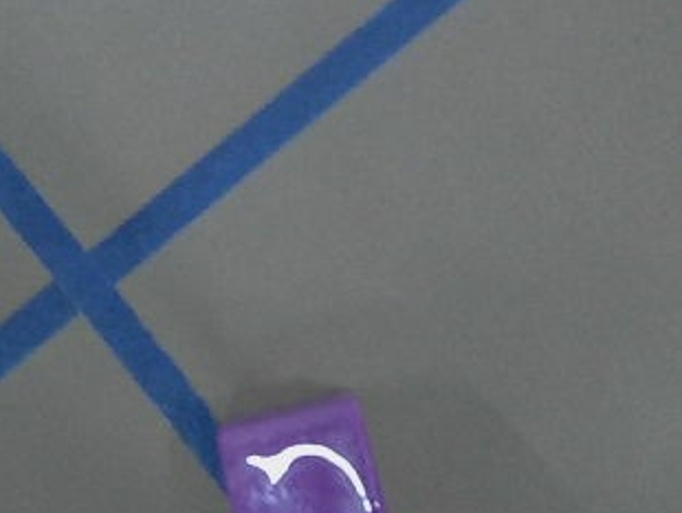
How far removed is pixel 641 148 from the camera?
9.34 inches

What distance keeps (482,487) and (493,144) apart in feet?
0.254

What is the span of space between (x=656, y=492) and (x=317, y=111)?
114mm

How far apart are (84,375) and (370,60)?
9.8 centimetres

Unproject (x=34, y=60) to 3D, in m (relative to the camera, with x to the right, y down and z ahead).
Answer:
(-0.071, -0.046, 0.232)

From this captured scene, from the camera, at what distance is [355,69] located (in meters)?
0.235

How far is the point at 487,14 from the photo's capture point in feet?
0.776

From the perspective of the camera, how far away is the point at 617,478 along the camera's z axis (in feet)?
0.773

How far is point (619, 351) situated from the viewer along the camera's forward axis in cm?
23.6

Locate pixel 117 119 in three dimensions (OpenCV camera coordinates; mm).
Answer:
(-52, -32, 233)

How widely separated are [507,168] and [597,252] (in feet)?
0.090

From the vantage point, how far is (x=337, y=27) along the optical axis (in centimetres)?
23.5

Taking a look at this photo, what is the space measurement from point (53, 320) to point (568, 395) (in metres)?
0.119

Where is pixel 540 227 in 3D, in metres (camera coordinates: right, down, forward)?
(0.044, -0.006, 0.236)

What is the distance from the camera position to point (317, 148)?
9.23 inches

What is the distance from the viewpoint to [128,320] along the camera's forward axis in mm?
232

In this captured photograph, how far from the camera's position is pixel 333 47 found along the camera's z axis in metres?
0.235

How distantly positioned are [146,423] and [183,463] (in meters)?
0.013
